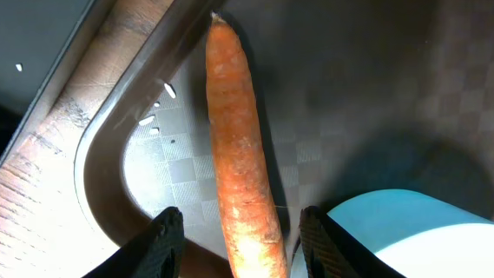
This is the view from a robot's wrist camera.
What horizontal direction, left or right, takes the carrot to the brown tray seen at column 380, row 75 in this picture?
(A) right
(B) left

A

Take the brown tray seen at column 380, row 75 as the reference point: in the frame, is the carrot up or down from it?
(A) down
(B) up

A

